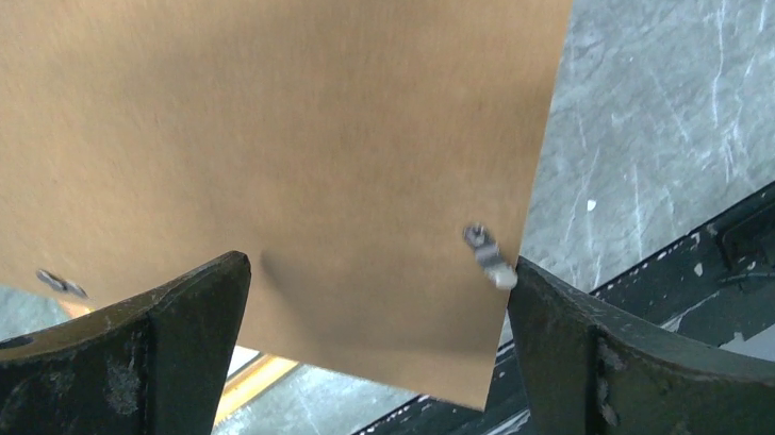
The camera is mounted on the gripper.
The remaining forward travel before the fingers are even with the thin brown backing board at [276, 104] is 3 centimetres.
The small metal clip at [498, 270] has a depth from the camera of 13 centimetres.
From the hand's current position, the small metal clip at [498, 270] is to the right.
